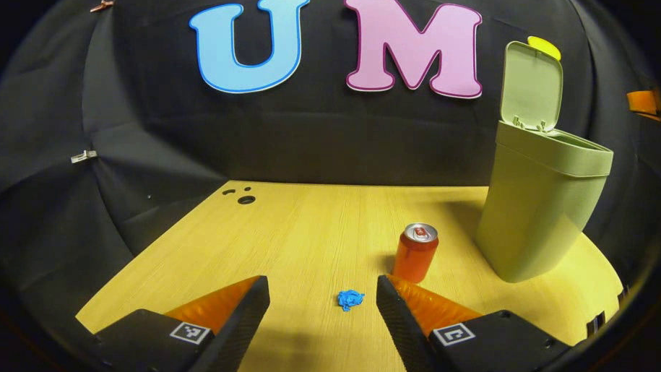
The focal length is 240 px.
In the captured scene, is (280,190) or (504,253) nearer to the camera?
(504,253)

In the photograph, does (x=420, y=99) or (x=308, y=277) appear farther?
(x=420, y=99)

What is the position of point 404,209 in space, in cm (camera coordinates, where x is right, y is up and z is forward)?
(19.6, -7.0, 58.5)

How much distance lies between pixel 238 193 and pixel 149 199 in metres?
0.344

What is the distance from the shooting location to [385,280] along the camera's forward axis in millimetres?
143

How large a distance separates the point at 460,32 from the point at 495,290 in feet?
2.162

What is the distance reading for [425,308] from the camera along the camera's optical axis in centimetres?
10.2

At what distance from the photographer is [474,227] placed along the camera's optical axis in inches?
18.98

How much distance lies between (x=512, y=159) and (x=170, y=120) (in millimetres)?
898

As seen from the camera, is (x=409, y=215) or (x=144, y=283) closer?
(x=144, y=283)

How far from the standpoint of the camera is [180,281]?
0.322 m

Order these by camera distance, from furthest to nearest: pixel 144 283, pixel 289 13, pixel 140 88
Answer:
pixel 140 88
pixel 289 13
pixel 144 283

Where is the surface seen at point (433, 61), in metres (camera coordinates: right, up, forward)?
(0.264, 0.350, 0.461)

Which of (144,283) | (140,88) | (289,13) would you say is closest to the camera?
(144,283)

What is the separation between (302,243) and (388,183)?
14.17 inches

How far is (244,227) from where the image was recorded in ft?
1.678

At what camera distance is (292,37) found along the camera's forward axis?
463mm

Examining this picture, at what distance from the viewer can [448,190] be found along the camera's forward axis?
67.9 cm

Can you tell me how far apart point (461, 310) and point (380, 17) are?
2.076 feet

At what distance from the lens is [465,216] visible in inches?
20.93

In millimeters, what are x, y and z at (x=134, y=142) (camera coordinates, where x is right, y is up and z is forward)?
(-646, 158, 551)

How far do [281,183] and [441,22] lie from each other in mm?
726

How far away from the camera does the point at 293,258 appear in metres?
0.418
